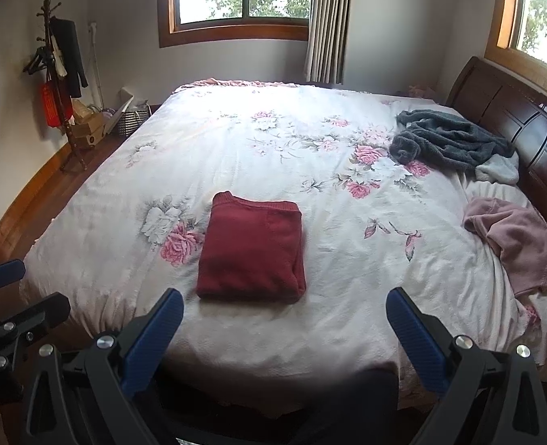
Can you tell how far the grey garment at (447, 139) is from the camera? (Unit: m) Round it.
0.86
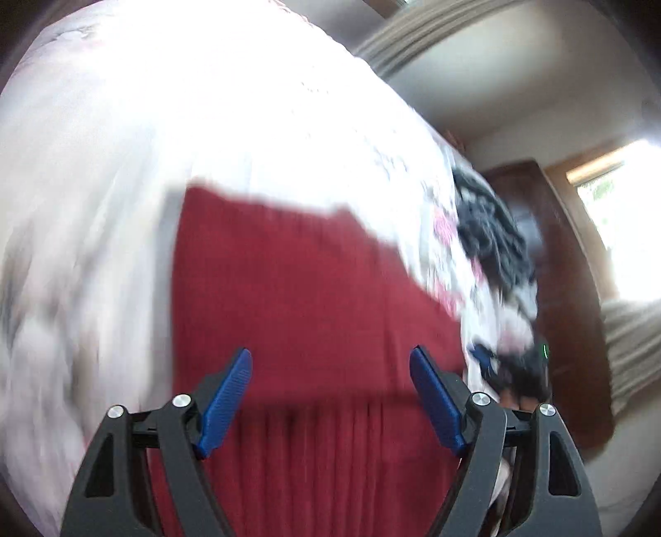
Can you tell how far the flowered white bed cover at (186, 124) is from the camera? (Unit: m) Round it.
0.21
